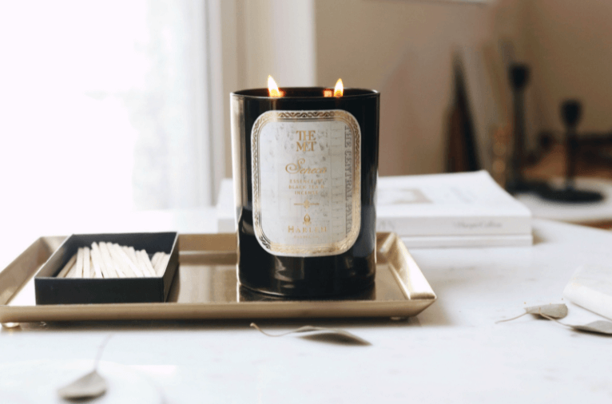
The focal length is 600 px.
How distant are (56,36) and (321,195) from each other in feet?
3.10

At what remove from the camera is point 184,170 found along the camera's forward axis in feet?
4.47

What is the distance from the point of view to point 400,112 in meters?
1.77

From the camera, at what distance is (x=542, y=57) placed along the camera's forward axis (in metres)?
2.13

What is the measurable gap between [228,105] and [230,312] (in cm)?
106

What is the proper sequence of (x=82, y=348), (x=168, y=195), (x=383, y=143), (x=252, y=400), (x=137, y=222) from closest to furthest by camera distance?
(x=252, y=400) → (x=82, y=348) → (x=137, y=222) → (x=168, y=195) → (x=383, y=143)

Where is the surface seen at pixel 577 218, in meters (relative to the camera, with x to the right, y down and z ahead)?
(0.64, 0.04, 1.40)

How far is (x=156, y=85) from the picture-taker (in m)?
1.30

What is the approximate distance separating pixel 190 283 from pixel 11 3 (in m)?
0.86

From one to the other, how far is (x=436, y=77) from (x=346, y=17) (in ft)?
1.31

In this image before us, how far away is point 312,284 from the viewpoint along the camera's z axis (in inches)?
15.7

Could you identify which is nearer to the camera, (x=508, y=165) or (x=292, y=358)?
(x=292, y=358)

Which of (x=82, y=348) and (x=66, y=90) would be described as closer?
(x=82, y=348)

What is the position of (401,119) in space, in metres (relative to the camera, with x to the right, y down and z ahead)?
(0.28, -0.25, 1.77)

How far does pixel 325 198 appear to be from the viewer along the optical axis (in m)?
0.39

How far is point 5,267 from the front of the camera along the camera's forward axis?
1.48 feet

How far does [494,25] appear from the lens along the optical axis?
79.4 inches

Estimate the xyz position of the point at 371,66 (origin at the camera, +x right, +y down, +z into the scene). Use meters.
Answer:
(0.18, -0.38, 1.67)

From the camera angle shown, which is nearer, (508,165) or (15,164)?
(15,164)

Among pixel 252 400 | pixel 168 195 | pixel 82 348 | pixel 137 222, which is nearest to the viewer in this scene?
pixel 252 400

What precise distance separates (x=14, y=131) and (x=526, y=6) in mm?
1768

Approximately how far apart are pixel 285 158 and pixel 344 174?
41mm

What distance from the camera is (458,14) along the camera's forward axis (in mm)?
1859
